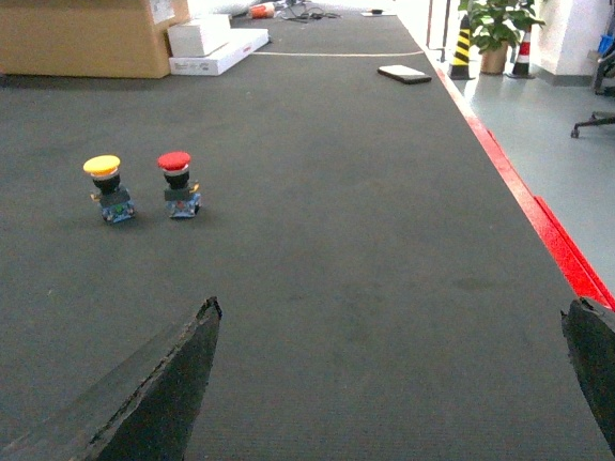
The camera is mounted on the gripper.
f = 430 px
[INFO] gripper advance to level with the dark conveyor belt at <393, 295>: 248 mm
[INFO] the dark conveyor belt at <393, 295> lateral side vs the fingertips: right
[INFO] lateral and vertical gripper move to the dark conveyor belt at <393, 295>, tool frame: right 30 mm, down 211 mm
